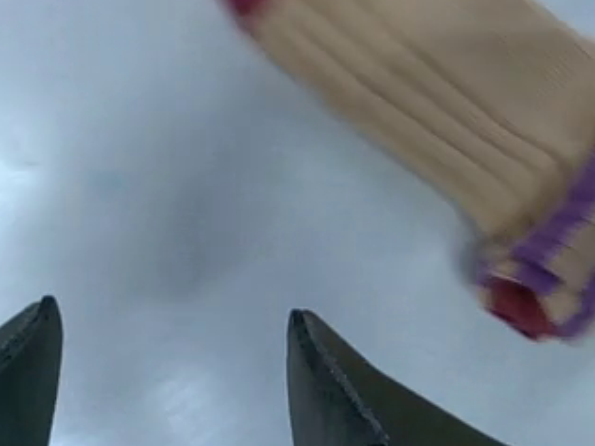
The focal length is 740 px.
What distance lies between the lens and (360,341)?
0.256 m

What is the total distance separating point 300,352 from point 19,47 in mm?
139

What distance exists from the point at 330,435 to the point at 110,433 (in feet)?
0.500

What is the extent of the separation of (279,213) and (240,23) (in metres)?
0.062

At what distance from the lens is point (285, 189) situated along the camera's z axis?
0.798 feet

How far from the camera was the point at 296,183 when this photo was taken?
24.4cm

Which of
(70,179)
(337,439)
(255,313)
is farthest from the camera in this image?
(255,313)

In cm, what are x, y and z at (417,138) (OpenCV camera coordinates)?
(3.8, -2.8, 24.8)

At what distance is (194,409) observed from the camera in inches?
9.51

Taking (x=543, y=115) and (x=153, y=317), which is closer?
(x=153, y=317)

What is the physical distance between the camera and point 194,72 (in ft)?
0.758

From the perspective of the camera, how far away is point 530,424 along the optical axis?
279mm

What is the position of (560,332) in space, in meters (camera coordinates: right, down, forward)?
(0.077, 0.032, 0.228)

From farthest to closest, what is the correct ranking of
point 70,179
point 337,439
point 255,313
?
point 255,313 > point 70,179 > point 337,439

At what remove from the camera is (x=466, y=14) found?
0.811 ft

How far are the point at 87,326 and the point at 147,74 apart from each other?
3.23 inches

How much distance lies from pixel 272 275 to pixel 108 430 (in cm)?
7.4

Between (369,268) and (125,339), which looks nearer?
(125,339)

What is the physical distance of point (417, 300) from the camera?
261 mm

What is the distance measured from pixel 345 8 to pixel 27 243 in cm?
12.3

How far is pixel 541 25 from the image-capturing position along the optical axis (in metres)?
0.258

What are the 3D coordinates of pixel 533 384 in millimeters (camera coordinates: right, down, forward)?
(85, 59, 278)

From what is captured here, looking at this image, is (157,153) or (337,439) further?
(157,153)
